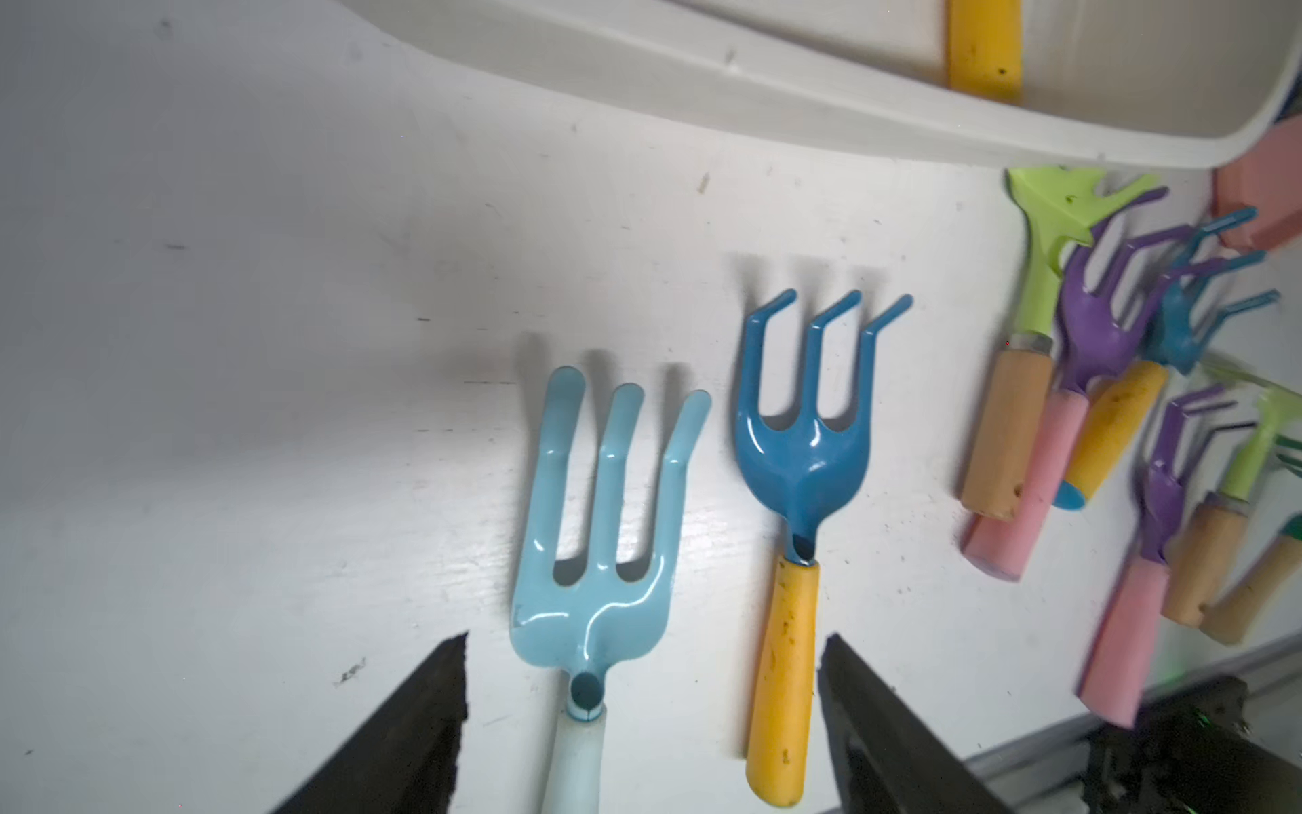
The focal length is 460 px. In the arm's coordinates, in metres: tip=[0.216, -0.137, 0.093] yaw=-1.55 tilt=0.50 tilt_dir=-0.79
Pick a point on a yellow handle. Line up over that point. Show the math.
Yellow handle: pixel (1119, 411)
Spot straight below the gripper: (562, 514)
Offset right in the picture ≈ 0.315 m
Offset up in the picture ≈ 0.019 m
Picture right, in the arm's axes = (cos(yaw), sin(yaw)) = (cos(-1.55), sin(-1.55)) = (0.021, -1.000)
Picture up, in the arm's axes = (-sin(yaw), cos(yaw)) = (1.000, 0.021)
Move = offset right × picture right + offset up × picture up = 0.315 × (0.021, -1.000) + 0.019 × (1.000, 0.021) = (0.026, -0.315) m
Target = tip + move = (0.216, -0.137) + (0.026, -0.315) = (0.242, -0.452) m
Distance to move = √(0.026² + (-0.315)²) = 0.316 m
Lined up already (within 0.02 m)? 0.316 ≥ 0.02, so no
